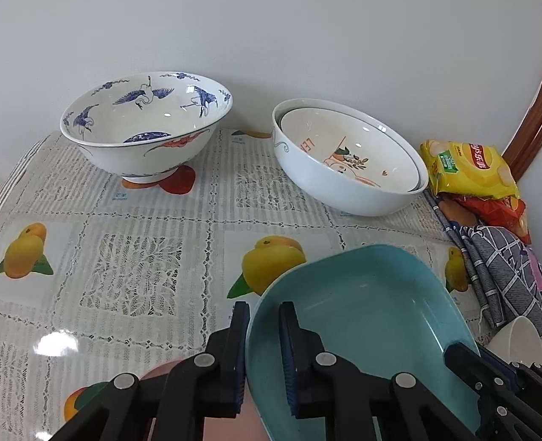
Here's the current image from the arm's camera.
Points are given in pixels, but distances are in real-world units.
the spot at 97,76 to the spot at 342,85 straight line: 35.7 centimeters
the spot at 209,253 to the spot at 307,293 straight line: 10.9 centimeters
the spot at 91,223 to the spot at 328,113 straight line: 32.6 centimeters
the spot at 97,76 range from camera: 26.8 centimeters
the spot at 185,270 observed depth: 19.9 centimeters
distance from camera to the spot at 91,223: 20.7 centimeters
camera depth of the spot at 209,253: 21.4 centimeters
